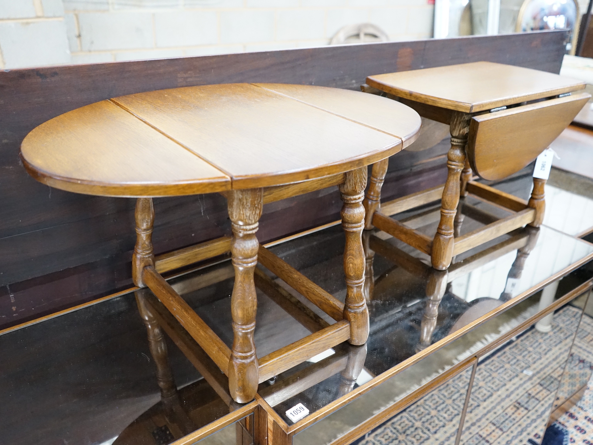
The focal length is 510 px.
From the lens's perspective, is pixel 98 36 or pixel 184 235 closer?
pixel 184 235

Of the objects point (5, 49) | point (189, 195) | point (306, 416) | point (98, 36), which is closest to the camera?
point (306, 416)

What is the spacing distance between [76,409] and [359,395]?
0.54 m

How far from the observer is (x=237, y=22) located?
2.66 m

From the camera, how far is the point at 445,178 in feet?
6.62

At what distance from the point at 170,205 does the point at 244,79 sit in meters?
0.37

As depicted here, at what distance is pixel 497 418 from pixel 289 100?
100cm

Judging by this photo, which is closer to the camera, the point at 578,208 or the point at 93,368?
the point at 93,368

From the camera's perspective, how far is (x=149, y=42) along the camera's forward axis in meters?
2.42

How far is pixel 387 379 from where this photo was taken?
1062mm

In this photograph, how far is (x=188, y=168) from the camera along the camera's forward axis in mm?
725

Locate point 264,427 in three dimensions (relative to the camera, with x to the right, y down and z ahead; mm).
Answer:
(-61, 388, 970)

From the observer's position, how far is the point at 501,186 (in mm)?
2043

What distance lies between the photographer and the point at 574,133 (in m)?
3.68

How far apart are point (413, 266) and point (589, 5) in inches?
158

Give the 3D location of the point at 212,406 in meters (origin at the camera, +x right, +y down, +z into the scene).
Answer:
(-0.16, 0.35, 0.97)

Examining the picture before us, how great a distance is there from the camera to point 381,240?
1.58 meters

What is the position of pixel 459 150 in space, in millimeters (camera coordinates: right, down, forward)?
(395, -175, 1242)

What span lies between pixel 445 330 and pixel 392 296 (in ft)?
0.55

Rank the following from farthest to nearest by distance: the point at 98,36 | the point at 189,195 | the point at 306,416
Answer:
the point at 98,36, the point at 189,195, the point at 306,416

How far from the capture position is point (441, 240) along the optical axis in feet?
4.43

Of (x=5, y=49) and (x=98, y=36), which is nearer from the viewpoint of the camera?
(x=5, y=49)

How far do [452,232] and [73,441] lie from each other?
0.98 m
